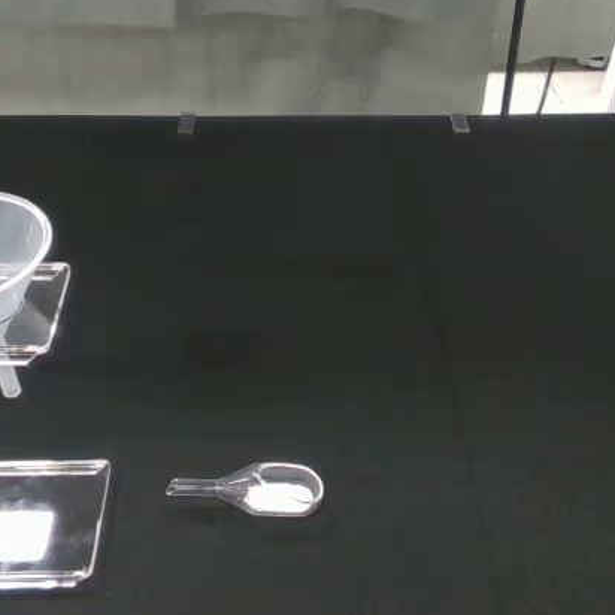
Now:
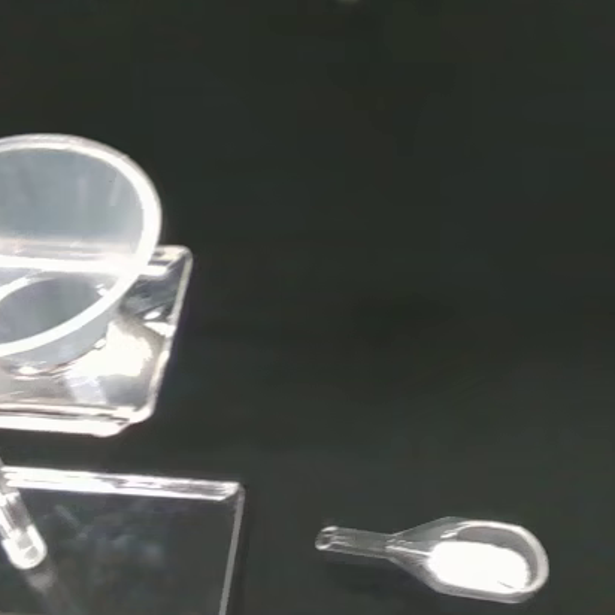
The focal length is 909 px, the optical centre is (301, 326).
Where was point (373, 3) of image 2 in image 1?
[203, 136]
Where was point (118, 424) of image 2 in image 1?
[27, 358]
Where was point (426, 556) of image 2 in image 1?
[243, 491]
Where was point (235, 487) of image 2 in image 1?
[104, 462]
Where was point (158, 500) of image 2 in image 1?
[46, 477]
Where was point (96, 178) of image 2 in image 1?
[13, 216]
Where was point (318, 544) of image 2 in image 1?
[168, 491]
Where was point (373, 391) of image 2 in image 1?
[206, 397]
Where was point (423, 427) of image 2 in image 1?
[242, 417]
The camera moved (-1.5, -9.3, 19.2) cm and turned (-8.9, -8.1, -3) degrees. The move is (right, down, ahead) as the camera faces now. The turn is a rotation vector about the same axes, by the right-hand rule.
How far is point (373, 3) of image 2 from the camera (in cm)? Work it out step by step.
In image 1: (203, 136)
Lens distortion: small
With the camera's turn undone = (203, 136) rotated by (8.9, 8.1, 3) degrees = (345, -18)
Shift in x = 345 - 373 = -28 px
Pixels from centre = 345 - 301 = 44 px
Depth = (focal length · move right - pixels from centre · move ahead) / shift = (909 · (-1.5) - 44 · 19.2) / (-28) = (-1363.5 - 844.8) / (-28) = -2208.3 / (-28) = 78.9 cm
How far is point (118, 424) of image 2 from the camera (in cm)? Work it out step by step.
In image 1: (27, 358)
Lens distortion: small
With the camera's turn undone = (27, 358) rotated by (8.9, 8.1, 3) degrees = (163, 207)
Shift in y = 207 - 424 = -217 px
Pixels from centre = 207 - 326 = -119 px
Depth = (focal length · move down - pixels from centre · move ahead) / shift = (909 · (-9.3) - (-119) · 19.2) / (-217) = (-8453.7 - (-2284.8)) / (-217) = -6168.9 / (-217) = 28.4 cm
